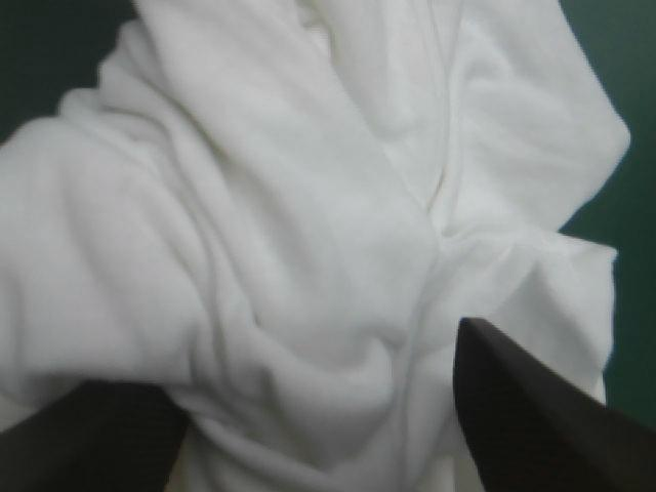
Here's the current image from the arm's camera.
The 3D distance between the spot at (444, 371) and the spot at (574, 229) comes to 6.5 cm.
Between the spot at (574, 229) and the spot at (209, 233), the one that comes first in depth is the spot at (209, 233).
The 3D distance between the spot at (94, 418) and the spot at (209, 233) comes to 3.6 cm.
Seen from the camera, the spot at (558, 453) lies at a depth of 7.3 cm.
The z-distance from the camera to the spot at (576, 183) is 15.0 cm.
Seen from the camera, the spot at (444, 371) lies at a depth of 12.6 cm.
